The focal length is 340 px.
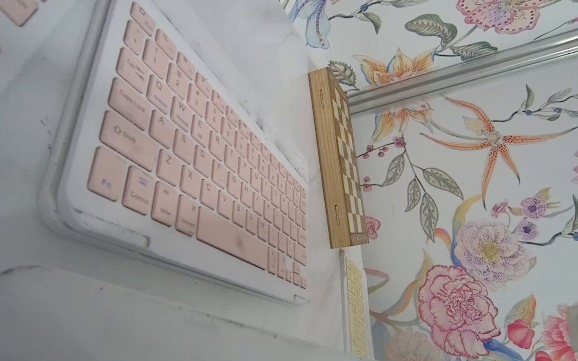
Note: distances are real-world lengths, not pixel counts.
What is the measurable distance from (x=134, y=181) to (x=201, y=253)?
5.4 centimetres

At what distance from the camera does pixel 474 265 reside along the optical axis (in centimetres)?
61.5

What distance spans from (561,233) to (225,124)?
2.071 ft

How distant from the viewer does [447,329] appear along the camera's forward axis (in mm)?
610

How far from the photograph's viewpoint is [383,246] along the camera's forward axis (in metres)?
0.688

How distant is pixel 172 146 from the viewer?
18.2cm

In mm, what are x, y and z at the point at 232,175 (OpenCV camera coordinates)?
(-38, -3, 229)

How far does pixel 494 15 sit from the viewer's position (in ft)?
1.866

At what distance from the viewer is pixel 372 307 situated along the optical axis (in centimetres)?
67.1

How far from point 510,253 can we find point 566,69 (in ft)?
1.099

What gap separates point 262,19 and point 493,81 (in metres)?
0.529

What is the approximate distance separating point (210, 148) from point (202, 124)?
14 mm

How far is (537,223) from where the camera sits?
591 mm

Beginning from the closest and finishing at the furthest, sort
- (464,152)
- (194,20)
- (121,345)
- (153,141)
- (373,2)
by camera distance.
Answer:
(121,345), (153,141), (194,20), (373,2), (464,152)

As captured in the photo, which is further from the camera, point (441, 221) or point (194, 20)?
point (441, 221)

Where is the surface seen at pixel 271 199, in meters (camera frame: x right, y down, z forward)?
(-0.015, 0.015, 0.280)

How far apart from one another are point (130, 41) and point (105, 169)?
64 mm

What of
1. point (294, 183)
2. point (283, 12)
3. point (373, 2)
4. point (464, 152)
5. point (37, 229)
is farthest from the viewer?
point (464, 152)

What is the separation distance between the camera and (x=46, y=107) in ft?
0.437

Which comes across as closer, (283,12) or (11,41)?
(11,41)

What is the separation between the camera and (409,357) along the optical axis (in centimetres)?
62.4

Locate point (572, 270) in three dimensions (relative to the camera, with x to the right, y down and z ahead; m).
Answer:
(0.482, 0.144, 0.556)

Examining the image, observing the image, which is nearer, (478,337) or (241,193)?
(241,193)
